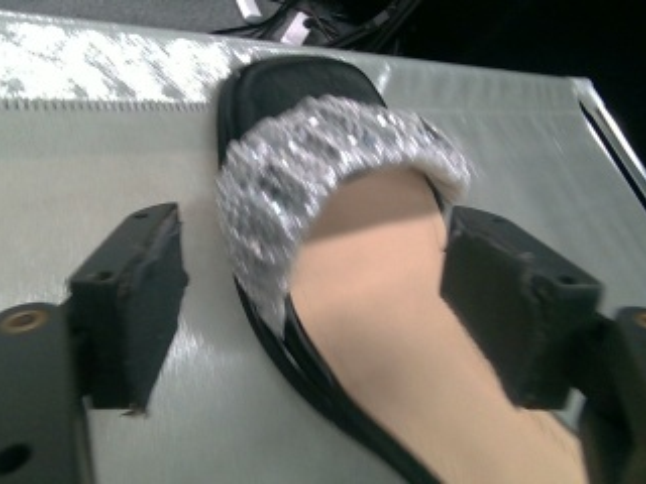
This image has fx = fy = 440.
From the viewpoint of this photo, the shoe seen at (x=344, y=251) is one hundred thirty-four millimetres away.
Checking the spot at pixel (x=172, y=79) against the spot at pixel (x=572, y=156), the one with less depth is the spot at pixel (x=172, y=79).
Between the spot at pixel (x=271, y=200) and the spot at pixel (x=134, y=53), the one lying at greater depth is the spot at pixel (x=134, y=53).
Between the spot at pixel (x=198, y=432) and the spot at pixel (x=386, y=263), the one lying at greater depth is the spot at pixel (x=386, y=263).
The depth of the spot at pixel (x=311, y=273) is one hundred twenty-four millimetres.
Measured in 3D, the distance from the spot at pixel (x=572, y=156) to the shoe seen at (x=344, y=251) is two hundred twenty-seven millimetres.
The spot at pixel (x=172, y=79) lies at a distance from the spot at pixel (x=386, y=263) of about ninety-two millimetres.
